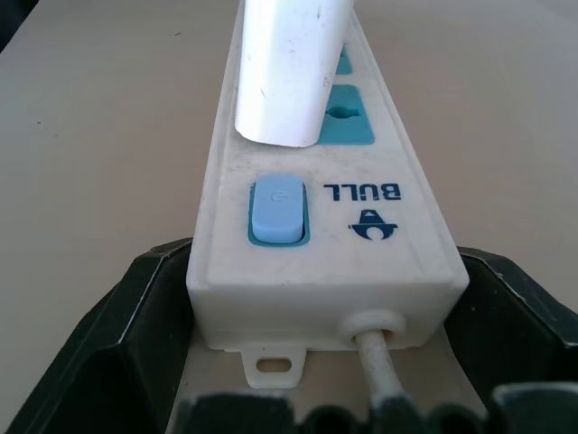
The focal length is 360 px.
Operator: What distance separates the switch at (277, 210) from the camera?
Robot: Measured from the camera, the switch at (277, 210) is 77 millimeters away.
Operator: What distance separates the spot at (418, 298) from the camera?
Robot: Measured from the camera, the spot at (418, 298) is 72 millimeters away.
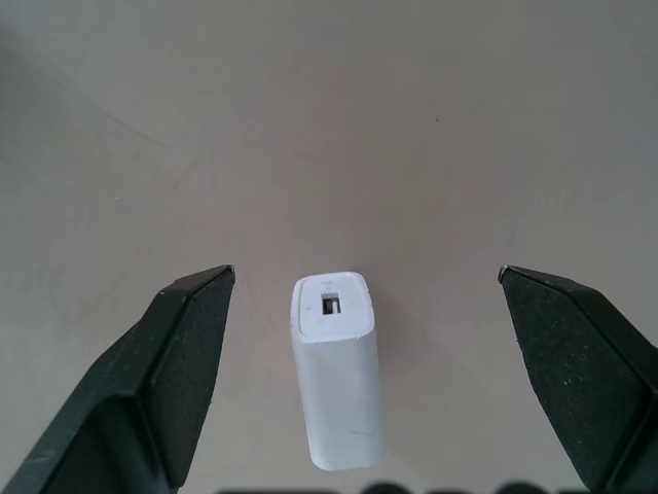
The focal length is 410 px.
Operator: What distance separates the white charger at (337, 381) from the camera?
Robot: Measured from the camera, the white charger at (337, 381) is 107 millimeters away.
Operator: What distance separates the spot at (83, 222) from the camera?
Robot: Measured from the camera, the spot at (83, 222) is 130 millimeters away.
